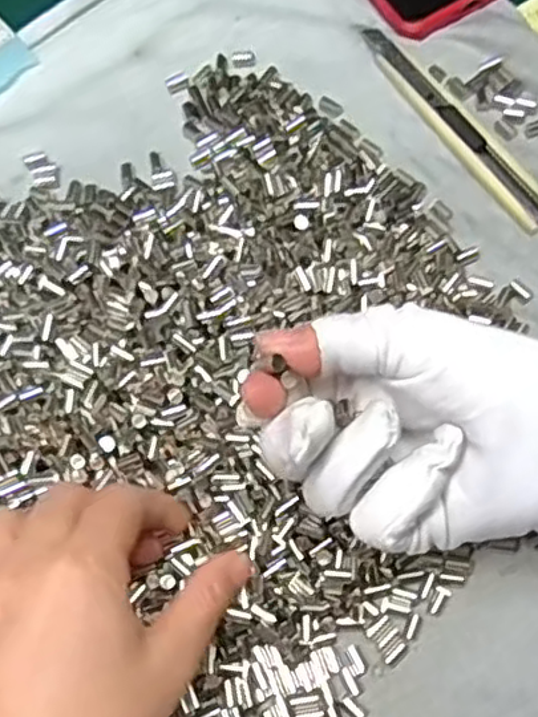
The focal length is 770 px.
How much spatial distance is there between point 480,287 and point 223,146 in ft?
0.460

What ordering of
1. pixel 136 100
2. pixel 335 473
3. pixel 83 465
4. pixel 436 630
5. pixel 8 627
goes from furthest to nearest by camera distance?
pixel 136 100, pixel 83 465, pixel 436 630, pixel 335 473, pixel 8 627

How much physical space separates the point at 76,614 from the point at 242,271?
168 mm

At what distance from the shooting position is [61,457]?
322 millimetres

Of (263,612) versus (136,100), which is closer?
(263,612)

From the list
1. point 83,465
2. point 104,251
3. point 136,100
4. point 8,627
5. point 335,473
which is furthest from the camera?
point 136,100

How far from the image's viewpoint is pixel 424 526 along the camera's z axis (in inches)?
10.41

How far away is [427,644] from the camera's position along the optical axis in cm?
28.6

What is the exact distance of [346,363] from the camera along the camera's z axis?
25.2cm

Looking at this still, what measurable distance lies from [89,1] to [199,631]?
328 millimetres

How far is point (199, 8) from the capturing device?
1.396ft

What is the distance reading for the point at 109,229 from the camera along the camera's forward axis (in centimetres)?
37.0

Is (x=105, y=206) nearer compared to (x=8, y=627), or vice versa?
(x=8, y=627)

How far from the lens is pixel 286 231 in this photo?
351 mm

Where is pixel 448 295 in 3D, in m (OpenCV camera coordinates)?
(0.080, -0.027, 0.344)

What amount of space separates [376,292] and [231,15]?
0.584ft

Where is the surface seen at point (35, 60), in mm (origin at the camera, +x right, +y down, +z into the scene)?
(-113, -144, 420)

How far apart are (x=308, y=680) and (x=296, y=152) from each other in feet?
0.779

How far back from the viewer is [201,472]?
31.5 centimetres

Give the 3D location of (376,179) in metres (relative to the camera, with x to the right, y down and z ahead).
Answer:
(0.052, -0.082, 0.373)

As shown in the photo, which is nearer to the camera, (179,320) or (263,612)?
(263,612)

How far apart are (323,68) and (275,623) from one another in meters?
0.271

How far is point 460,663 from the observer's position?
28.2 centimetres
